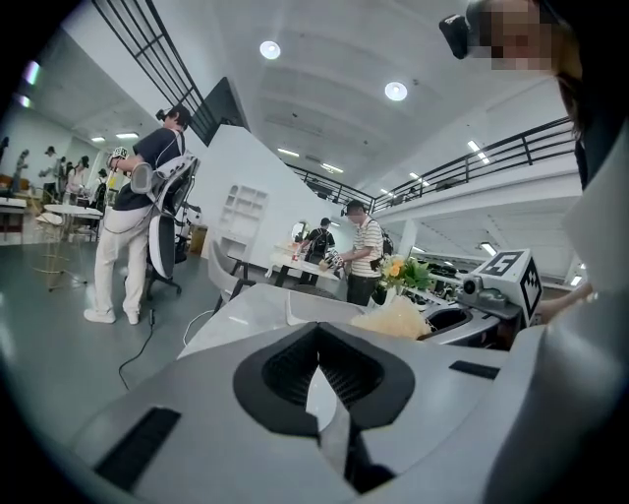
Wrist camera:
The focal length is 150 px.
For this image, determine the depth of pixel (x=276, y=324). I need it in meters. 0.357 meters.
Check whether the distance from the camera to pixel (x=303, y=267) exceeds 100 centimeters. Yes.
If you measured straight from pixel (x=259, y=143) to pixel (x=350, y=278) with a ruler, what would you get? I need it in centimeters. 403.1 centimeters.
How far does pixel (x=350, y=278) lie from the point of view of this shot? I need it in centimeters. 161.3 centimeters.
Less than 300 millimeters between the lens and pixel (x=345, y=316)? No.
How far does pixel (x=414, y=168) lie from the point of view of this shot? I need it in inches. 202.8 inches.
